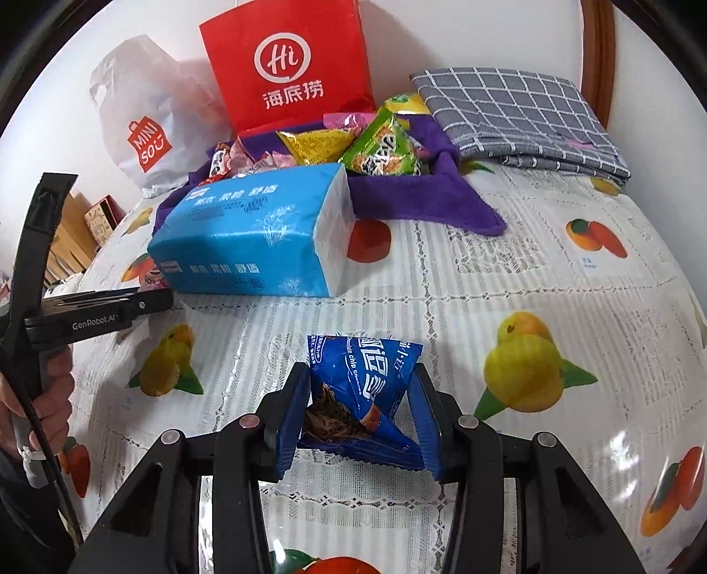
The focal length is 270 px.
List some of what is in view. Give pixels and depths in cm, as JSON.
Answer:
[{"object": "grey checked cloth", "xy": [522, 115], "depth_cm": 28.4}, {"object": "blue tissue pack", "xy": [252, 234], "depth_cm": 14.7}, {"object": "blue chocolate-chip snack bag", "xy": [363, 389], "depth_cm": 10.3}]

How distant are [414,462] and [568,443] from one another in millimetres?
89

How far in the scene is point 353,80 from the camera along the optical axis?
29.0 centimetres

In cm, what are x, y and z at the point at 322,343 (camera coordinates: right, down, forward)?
(-1.6, 1.9, 11.8)

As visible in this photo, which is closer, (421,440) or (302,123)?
(421,440)

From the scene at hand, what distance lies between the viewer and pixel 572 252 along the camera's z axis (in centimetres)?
17.5

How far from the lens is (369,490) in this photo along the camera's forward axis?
0.346 feet

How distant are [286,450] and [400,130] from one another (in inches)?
9.57

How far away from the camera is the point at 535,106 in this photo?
0.287 metres

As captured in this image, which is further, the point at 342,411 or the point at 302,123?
the point at 302,123

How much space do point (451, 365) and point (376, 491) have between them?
0.077m

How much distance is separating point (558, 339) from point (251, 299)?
0.701 ft

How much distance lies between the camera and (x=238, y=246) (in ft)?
0.508

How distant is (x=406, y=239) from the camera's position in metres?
0.205

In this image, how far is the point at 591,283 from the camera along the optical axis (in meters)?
0.154

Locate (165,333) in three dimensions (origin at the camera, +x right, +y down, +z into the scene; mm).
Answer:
(-161, 27, 183)

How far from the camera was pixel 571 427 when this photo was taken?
0.336 feet

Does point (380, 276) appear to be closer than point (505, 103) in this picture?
Yes
